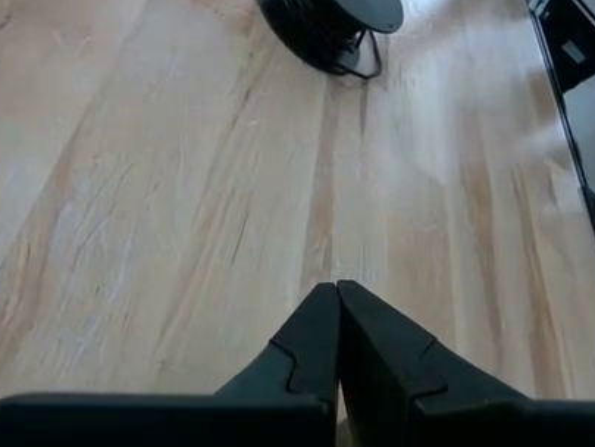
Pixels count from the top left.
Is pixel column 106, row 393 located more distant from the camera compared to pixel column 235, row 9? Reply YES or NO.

NO

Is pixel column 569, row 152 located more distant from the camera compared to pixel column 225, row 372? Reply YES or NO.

YES

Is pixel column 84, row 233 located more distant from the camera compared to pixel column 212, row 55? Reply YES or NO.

NO

